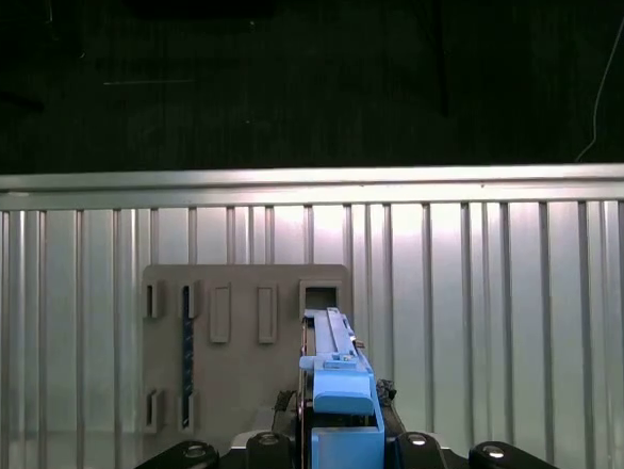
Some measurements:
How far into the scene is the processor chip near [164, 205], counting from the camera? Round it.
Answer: This image doesn't seem to have a processor chip in it.
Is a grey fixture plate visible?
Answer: Yes
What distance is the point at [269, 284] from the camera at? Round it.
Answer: Close to 41 cm.
